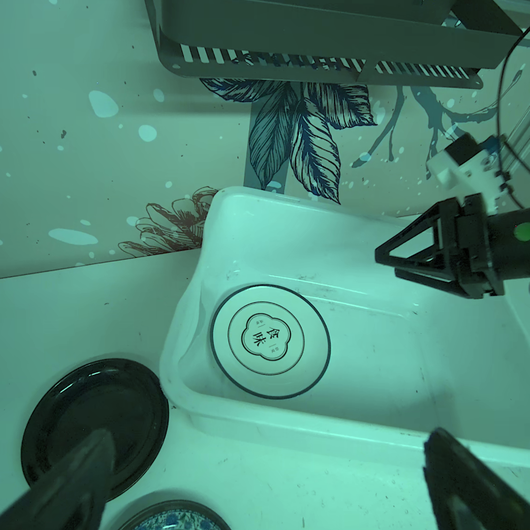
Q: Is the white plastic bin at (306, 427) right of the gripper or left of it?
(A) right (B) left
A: A
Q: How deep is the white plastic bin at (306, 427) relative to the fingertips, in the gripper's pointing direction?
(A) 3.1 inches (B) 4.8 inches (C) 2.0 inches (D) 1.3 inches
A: B
